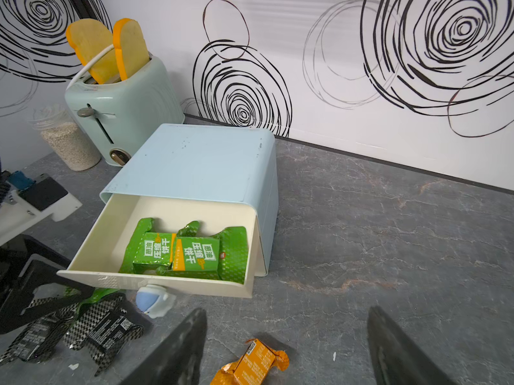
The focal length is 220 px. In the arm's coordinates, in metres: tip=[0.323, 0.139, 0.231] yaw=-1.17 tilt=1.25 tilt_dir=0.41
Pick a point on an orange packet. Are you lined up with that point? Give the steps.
Orange packet: pixel (246, 372)
Spot straight below the gripper: (298, 381)
Error right in the image: about -0.059 m
Error up in the image: about 0.007 m
Image right, in the arm's axes = (cos(yaw), sin(yaw)) = (cos(-1.17), sin(-1.17)) = (0.390, -0.921)
Image up, in the arm's axes = (-sin(yaw), cos(yaw)) = (0.921, 0.390)
Move = error right * image right + error up * image up = -0.059 * (0.390, -0.921) + 0.007 * (0.921, 0.390) = (-0.017, 0.057) m
Goal = tip + move = (0.323, 0.139) + (-0.017, 0.057) = (0.306, 0.196) m
Length of the move = sqrt((-0.017)^2 + 0.057^2) = 0.059 m
Lined up (within 0.02 m)? 0.059 >= 0.02, so no
